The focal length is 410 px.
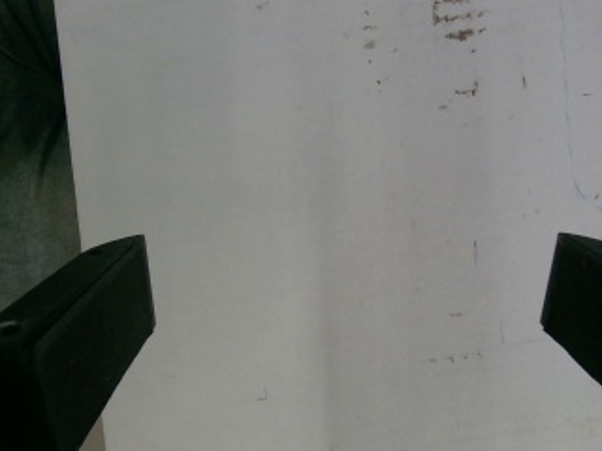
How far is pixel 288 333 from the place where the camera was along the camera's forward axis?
248 millimetres

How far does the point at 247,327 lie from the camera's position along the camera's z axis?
248 millimetres

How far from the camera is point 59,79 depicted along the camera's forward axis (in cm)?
40.0

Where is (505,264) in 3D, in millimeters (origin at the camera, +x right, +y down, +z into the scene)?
(124, 23, 245)

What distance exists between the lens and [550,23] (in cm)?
24.0

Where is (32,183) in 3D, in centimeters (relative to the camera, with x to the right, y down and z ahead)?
(-22.2, -3.5, 34.0)

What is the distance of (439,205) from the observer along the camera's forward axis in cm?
24.4

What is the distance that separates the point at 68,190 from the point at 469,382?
33.5cm

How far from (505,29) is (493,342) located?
0.189 meters

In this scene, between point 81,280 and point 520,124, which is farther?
point 520,124

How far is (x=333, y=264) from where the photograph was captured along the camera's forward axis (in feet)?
0.807

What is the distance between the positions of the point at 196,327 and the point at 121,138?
0.400ft

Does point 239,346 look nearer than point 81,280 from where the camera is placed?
No

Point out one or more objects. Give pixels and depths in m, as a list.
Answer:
- marked sheet (333, 233): 0.245 m

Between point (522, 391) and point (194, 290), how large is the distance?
21.0 centimetres

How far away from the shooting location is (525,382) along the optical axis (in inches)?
9.75

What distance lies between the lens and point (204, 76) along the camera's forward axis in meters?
0.242
